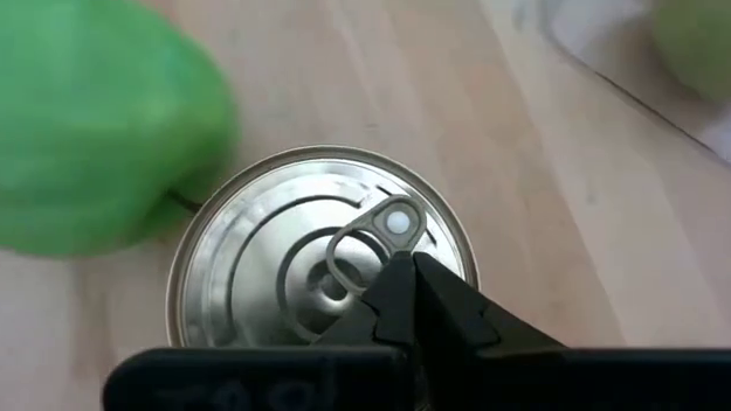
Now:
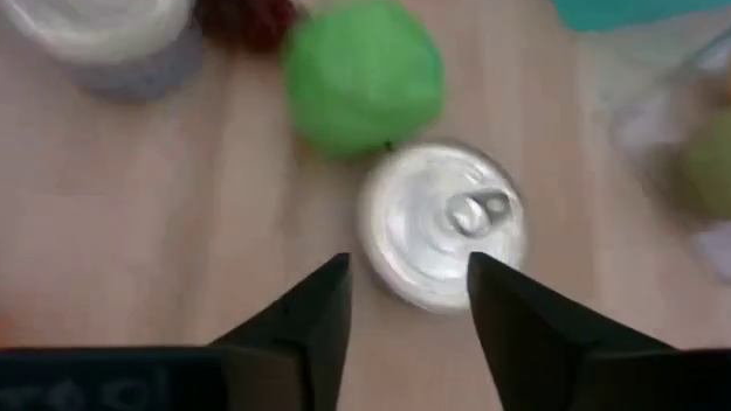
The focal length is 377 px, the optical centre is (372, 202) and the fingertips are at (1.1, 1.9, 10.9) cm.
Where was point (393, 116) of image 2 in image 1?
[136, 162]
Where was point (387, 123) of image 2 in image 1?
[137, 172]
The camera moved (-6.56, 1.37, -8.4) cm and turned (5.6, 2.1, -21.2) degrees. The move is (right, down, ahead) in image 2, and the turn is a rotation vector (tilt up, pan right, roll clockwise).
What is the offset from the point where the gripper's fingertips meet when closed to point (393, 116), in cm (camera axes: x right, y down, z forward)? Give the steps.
In image 1: (136, 162)
Lens distortion: small
Without the rotation = (136, 162) rotated by (-5.6, -2.1, 21.2) degrees = (145, 112)
Shift in x = 145 - 393 = -248 px
Pixels from centre = 145 - 372 = -227 px
Depth = (focal length * move right - pixels from centre * move ahead) / shift = (377 * (-6.56) - (-227) * (-8.4)) / (-248) = (-2473.12 - 1906.8) / (-248) = -4379.92 / (-248) = 17.7 cm
Right of the camera = (x - centre x) * depth / focal length = (393 - 372) * 17.7 / 377 = 1.0 cm
Down from the camera = (y - centre y) * depth / focal length = (116 - 202) * 17.7 / 377 = -4.0 cm
Offset = (right, down, depth) - fingertips = (1.0, -4.0, 17.7) - (1.1, 1.9, 10.9) = (-0.1, -5.9, 6.8) cm
Between the fingers? no
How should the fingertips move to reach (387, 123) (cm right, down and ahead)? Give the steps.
In image 1: (137, 172)
Lens distortion: small
Without the rotation = (137, 172) rotated by (-5.6, -2.1, 21.2) degrees = (142, 122)
Shift in x = 142 - 387 = -245 px
Pixels from centre = 142 - 372 = -230 px
Depth = (focal length * move right - pixels from centre * move ahead) / shift = (377 * (-6.56) - (-230) * (-8.4)) / (-245) = (-2473.12 - 1932) / (-245) = -4405.12 / (-245) = 18.0 cm
Right of the camera = (x - centre x) * depth / focal length = (387 - 372) * 18.0 / 377 = 0.7 cm
Down from the camera = (y - centre y) * depth / focal length = (123 - 202) * 18.0 / 377 = -3.8 cm
Offset = (right, down, depth) - fingertips = (0.7, -3.8, 18.0) - (1.1, 1.9, 10.9) = (-0.4, -5.7, 7.1) cm
Between the fingers? no
